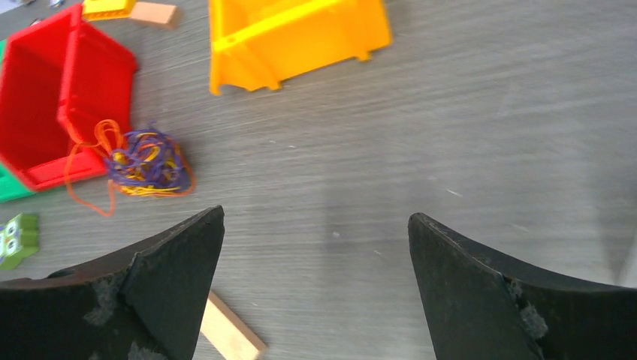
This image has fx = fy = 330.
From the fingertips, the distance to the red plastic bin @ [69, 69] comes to 32.7 cm.
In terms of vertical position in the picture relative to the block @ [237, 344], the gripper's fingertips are further up.
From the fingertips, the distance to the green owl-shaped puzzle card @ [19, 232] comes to 42.3 cm.
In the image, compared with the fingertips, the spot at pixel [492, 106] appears higher.
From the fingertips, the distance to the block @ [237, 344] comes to 16.5 cm.
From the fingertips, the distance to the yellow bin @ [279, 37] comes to 16.8 cm.
